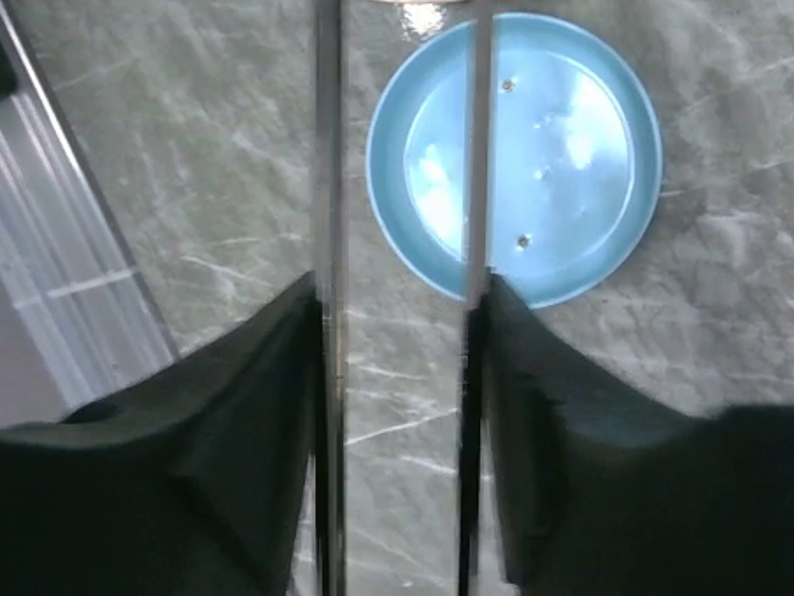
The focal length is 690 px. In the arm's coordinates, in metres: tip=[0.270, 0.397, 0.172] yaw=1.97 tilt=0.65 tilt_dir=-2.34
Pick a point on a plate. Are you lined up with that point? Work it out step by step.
Plate: at (575, 139)
Going straight down, the gripper lands at: (518, 152)
Error right in the image ≈ 0.022 m
Error up in the image ≈ 0.006 m
Image right, in the arm's axes = (cos(yaw), sin(yaw)) = (cos(1.97), sin(1.97)) = (-0.389, 0.921)
Image up, in the arm's axes = (-sin(yaw), cos(yaw)) = (-0.921, -0.389)
Move = error right * image right + error up * image up = 0.022 * (-0.389, 0.921) + 0.006 * (-0.921, -0.389) = (-0.014, 0.018) m
Goal = tip + move = (0.270, 0.397) + (-0.014, 0.018) = (0.256, 0.415) m
Distance to move = sqrt((-0.014)^2 + 0.018^2) = 0.023 m
Lined up (within 0.02 m)? 0.023 >= 0.02, so no
